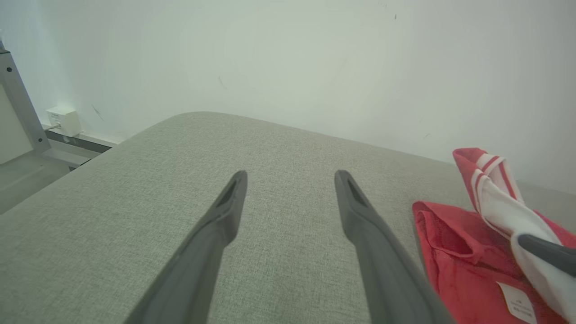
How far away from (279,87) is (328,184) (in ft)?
1.283

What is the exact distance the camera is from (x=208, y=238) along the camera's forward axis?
72 mm

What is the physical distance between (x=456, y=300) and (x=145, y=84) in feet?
2.736

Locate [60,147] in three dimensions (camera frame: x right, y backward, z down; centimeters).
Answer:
(-79.0, -71.4, -8.2)

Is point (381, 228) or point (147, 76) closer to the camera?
point (381, 228)

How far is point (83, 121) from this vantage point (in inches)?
29.90

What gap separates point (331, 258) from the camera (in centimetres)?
20.3

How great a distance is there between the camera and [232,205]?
0.085 meters

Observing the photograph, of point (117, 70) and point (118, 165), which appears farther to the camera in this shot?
point (117, 70)

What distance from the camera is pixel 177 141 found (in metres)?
0.345

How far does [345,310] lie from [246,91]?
1.873 feet

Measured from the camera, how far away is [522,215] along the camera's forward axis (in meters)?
0.171

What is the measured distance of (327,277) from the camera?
0.189 meters

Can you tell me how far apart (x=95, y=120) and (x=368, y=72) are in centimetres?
91.4

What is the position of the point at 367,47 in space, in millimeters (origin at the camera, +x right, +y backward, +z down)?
(184, -502, -291)

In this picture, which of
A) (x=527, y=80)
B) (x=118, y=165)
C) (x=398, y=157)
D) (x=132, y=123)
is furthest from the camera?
(x=132, y=123)

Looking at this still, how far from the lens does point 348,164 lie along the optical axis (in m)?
0.340

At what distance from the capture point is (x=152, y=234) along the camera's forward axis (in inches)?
7.89

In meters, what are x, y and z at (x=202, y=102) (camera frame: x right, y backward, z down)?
(-0.257, -0.644, -0.204)

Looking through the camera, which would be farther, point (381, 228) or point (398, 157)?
point (398, 157)

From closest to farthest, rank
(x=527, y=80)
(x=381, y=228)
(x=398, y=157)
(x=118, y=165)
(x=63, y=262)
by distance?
(x=381, y=228)
(x=63, y=262)
(x=118, y=165)
(x=398, y=157)
(x=527, y=80)

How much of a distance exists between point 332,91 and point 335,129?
4.05 inches

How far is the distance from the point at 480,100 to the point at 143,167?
28.15 inches
